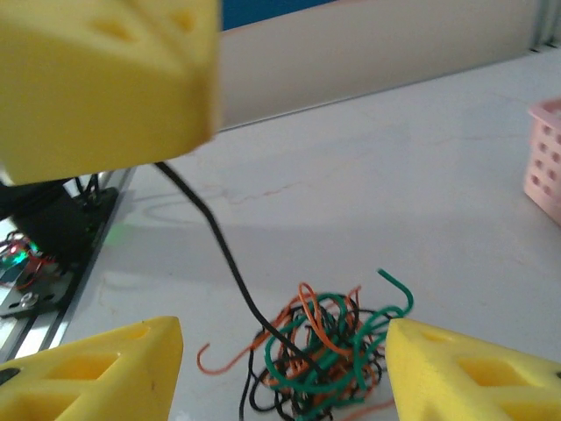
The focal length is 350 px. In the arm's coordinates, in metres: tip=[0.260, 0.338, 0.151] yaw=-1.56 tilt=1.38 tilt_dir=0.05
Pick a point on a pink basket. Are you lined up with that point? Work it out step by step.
Pink basket: pixel (542, 184)
Spot straight below the gripper: (283, 333)
Error right in the picture ≈ 0.191 m
Error up in the picture ≈ 0.179 m
Picture right, in the arm's axes = (cos(yaw), sin(yaw)) = (cos(-1.56), sin(-1.56)) = (0.011, -1.000)
Picture up, in the arm's axes = (-sin(yaw), cos(yaw)) = (1.000, 0.011)
Move = error right · picture right + error up · picture up = 0.191 · (0.011, -1.000) + 0.179 · (1.000, 0.011) = (0.181, -0.189) m
New position = tip + move = (0.260, 0.338) + (0.181, -0.189) = (0.441, 0.149) m
Distance to move = √(0.181² + (-0.189)²) = 0.262 m
Lined up (within 0.02 m)? 0.262 ≥ 0.02, so no
